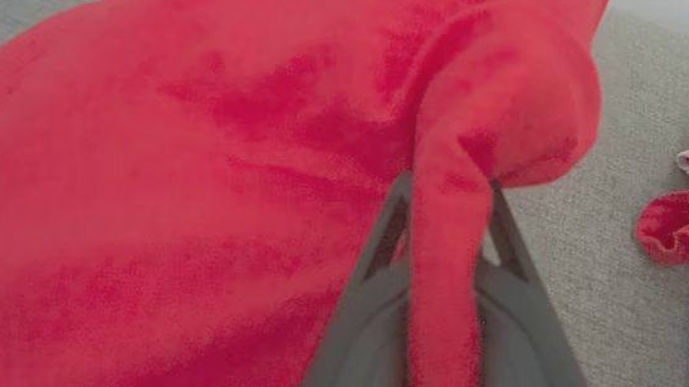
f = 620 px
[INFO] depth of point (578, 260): 18.8 cm
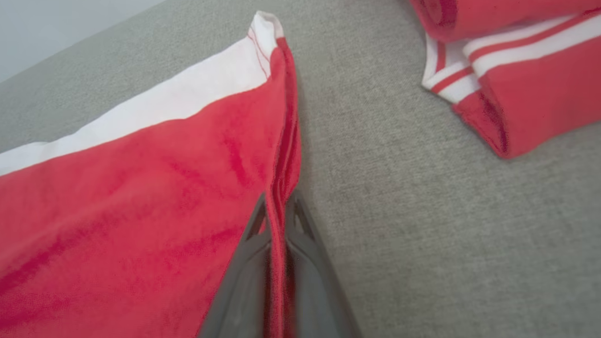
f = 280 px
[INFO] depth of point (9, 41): 42.3 cm
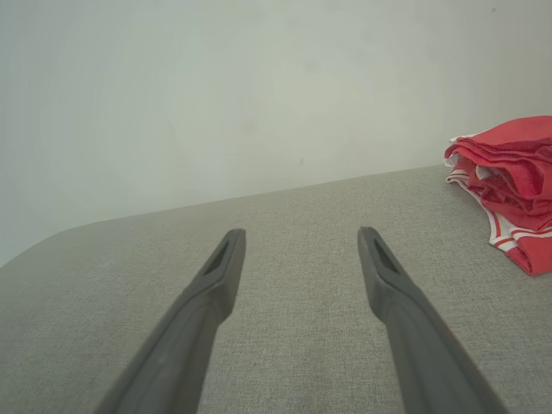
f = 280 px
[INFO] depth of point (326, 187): 45.5 cm
